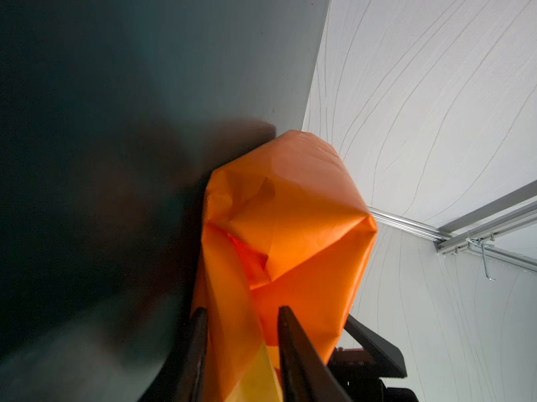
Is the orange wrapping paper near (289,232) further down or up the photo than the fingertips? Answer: up
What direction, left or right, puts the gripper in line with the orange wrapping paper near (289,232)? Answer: right
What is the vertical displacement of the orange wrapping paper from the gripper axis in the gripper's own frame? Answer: up: 3.3 centimetres
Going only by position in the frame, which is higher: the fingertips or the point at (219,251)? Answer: the point at (219,251)
